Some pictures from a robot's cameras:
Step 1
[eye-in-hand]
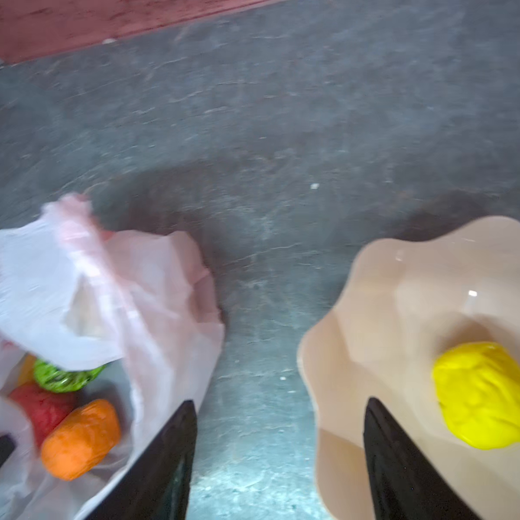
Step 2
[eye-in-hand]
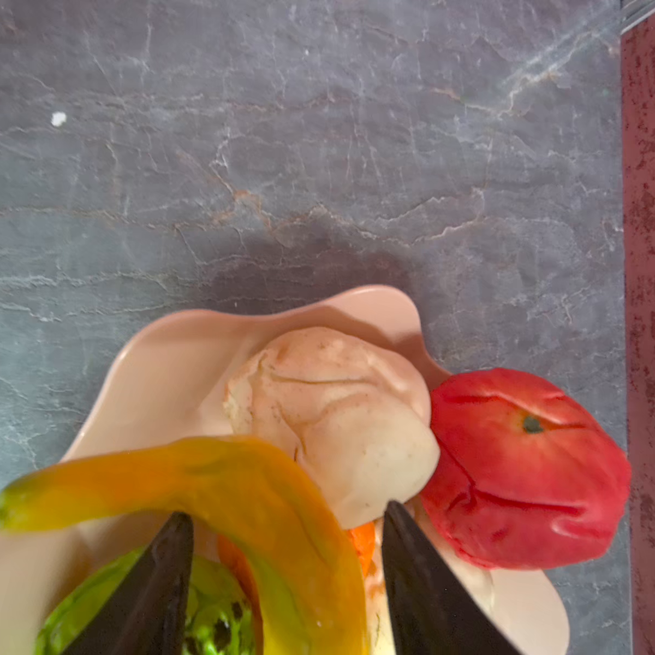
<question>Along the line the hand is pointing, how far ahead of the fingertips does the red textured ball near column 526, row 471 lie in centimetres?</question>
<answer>2.4</answer>
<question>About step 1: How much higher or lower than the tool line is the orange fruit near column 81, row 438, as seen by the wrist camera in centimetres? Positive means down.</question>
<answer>19.2</answer>
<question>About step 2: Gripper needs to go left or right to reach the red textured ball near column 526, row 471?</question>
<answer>right</answer>
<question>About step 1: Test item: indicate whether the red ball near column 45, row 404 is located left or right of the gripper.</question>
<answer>left</answer>
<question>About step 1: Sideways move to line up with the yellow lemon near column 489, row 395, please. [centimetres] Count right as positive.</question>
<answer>14.6</answer>
